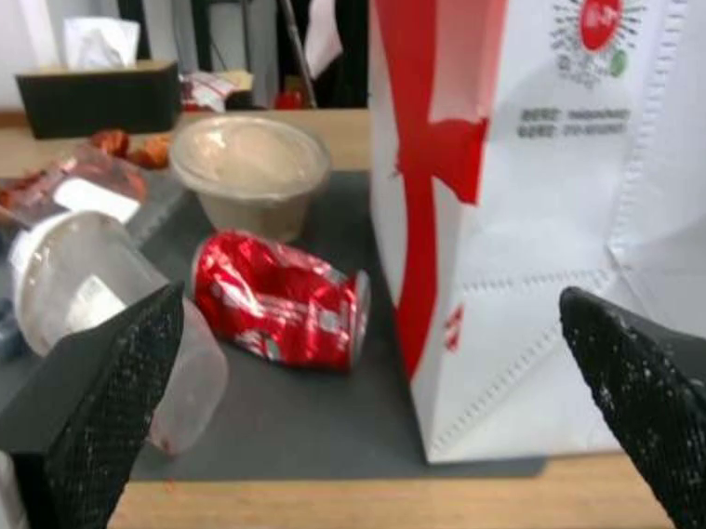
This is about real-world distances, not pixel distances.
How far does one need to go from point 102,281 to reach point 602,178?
295mm

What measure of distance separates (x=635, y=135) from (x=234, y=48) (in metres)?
1.797

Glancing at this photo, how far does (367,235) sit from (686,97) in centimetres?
32.4

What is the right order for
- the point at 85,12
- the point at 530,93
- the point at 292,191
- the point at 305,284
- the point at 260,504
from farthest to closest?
1. the point at 85,12
2. the point at 292,191
3. the point at 305,284
4. the point at 260,504
5. the point at 530,93

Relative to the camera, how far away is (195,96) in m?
1.242

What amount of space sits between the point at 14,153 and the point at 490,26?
2.498 feet

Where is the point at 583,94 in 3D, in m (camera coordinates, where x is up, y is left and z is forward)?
(0.054, -0.098, 0.196)

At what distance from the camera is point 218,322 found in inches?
13.55

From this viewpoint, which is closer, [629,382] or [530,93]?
[629,382]

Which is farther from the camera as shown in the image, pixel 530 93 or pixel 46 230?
pixel 46 230

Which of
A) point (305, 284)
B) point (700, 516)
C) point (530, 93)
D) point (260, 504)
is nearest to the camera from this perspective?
point (700, 516)

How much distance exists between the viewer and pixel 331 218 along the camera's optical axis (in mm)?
527

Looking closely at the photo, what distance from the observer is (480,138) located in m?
0.197

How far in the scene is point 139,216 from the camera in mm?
475

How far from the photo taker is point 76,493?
73 millimetres

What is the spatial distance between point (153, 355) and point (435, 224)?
167mm

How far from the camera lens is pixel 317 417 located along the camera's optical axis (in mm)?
305

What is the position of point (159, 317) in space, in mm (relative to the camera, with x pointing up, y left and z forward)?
(-9, 46, 104)

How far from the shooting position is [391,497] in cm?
26.1

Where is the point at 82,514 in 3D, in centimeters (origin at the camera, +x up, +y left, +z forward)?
(-3.3, 4.7, 7.5)

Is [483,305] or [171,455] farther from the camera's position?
[171,455]

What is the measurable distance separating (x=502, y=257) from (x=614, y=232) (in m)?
0.055

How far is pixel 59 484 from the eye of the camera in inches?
2.71
